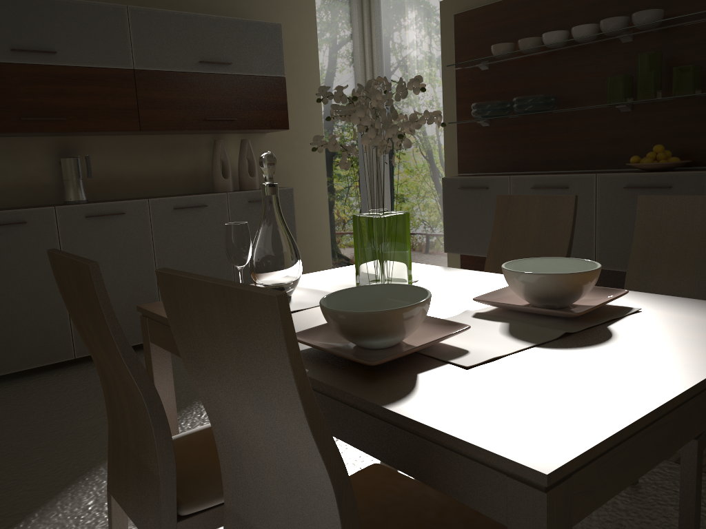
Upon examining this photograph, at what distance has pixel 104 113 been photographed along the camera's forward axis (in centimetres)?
385

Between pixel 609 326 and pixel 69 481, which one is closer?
pixel 609 326

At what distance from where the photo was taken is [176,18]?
4080 millimetres

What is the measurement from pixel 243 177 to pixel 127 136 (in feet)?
2.82

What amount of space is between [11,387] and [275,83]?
2713mm

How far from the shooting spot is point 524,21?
13.8 feet

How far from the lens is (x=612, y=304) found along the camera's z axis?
59.5 inches

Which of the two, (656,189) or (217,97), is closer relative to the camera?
(656,189)

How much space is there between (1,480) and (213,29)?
10.2 feet

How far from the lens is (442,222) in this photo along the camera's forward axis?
17.4 ft

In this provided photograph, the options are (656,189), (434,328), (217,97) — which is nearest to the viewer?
(434,328)

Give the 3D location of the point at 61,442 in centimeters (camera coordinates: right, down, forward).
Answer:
(-132, 81, 277)

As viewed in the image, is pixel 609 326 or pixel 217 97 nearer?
pixel 609 326

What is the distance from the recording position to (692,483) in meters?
1.56

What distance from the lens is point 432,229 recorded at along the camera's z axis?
539 cm

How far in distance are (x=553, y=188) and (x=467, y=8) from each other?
172cm

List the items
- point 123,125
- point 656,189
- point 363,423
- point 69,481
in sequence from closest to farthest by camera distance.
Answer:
point 363,423
point 69,481
point 656,189
point 123,125

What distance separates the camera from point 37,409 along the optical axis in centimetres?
319

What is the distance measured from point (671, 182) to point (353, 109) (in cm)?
245

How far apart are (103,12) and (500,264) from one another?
9.78 feet

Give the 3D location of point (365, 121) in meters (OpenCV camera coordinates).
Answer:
(0.03, -0.35, 1.51)

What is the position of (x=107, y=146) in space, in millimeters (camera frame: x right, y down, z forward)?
(-1688, -814, 4211)

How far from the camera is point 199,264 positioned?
4.35 m
